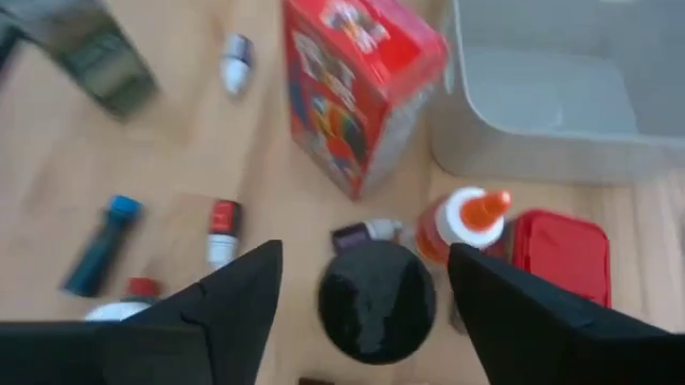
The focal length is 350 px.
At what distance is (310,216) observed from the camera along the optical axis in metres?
0.247

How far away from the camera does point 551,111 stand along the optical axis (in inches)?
11.42

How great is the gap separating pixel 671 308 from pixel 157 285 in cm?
35.4

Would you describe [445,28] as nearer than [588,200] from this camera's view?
Yes

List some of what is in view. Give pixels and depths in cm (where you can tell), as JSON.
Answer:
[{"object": "black-capped spice jar", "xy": [377, 297]}, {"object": "red cereal box", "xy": [363, 79], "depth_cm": 14.6}, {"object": "orange-tipped bottle", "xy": [460, 220], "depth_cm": 15.7}]

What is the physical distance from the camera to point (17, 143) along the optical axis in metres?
0.249

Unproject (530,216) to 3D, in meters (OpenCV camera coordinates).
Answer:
(0.096, 0.011, 0.174)

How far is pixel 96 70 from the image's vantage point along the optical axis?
21.4 centimetres

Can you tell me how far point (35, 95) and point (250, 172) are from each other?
0.579 feet

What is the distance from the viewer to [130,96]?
0.248m

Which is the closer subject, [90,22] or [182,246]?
[90,22]

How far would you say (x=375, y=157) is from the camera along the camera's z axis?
0.622 feet

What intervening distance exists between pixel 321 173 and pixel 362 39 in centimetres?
12.5

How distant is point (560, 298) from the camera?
0.068m

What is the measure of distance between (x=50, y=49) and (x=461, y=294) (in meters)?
0.238

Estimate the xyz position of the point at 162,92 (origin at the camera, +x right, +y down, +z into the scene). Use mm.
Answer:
(-139, -80, 271)

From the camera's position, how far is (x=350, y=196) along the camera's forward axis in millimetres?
248

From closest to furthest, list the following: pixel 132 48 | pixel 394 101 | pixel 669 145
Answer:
1. pixel 394 101
2. pixel 669 145
3. pixel 132 48
